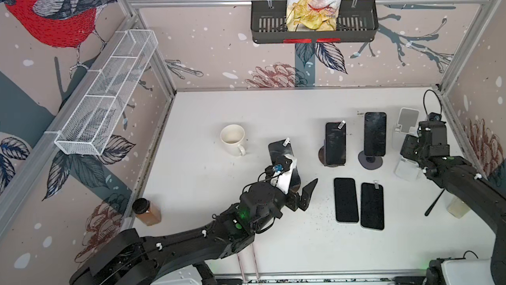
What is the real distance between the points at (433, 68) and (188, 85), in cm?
105.9
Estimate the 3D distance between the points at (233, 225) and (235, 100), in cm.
70.3
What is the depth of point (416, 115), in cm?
100.4
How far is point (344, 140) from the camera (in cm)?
95.1
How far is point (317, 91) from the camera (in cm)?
126.5
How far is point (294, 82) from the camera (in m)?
1.26
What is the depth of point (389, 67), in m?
1.22
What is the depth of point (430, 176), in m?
0.65
